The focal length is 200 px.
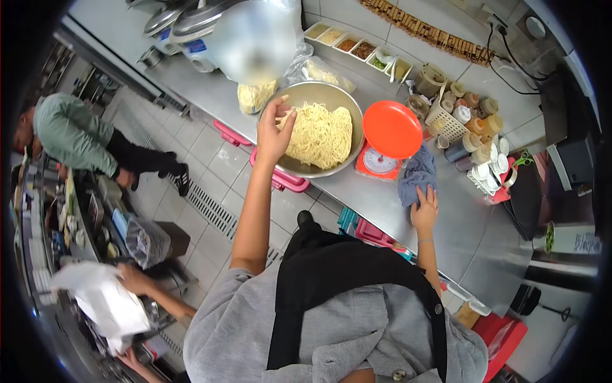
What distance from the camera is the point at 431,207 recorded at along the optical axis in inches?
19.34

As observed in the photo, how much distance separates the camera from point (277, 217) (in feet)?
4.661

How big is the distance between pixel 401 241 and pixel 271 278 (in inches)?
19.09

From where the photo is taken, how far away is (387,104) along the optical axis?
0.430 m

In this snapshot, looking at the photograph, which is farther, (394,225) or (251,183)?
(394,225)

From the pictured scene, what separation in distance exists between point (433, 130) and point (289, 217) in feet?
3.565

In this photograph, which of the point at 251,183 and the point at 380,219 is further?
the point at 380,219

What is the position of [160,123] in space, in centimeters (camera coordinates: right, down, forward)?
(-165.1, -74.9, 159.5)

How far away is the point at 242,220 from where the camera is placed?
367 millimetres

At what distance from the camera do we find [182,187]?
56.52 inches

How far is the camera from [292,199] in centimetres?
142.4

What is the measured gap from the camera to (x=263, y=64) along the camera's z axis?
621 mm

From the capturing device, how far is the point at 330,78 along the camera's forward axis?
1.783 ft

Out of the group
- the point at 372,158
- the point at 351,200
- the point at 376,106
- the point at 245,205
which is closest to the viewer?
the point at 245,205

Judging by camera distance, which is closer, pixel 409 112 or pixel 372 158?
pixel 409 112

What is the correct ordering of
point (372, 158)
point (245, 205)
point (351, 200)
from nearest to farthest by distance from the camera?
point (245, 205)
point (372, 158)
point (351, 200)

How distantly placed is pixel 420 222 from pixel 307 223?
0.905 meters

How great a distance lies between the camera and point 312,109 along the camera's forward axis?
601mm

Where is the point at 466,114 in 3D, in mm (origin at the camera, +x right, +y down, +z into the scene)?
(499, -247, 438)

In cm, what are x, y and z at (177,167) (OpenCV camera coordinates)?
(-116.3, -21.3, 142.6)

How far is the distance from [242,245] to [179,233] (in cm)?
146.7

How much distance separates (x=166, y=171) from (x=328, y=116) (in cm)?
164.5

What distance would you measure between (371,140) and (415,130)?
0.127 m
